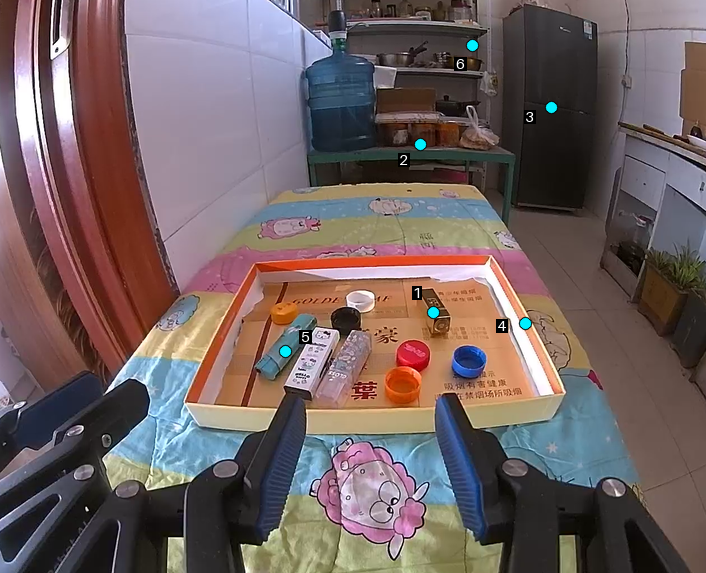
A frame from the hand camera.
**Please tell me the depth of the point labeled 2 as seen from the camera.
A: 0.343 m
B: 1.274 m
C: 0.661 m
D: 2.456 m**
B

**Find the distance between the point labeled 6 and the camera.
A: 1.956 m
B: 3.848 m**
A

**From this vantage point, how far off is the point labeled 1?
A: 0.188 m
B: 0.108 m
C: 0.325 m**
C

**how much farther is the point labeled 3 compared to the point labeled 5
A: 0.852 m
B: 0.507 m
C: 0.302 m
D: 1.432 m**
D

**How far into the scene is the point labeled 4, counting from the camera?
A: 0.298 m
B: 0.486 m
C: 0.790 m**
A

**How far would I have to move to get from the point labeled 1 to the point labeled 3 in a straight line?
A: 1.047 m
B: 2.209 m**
B

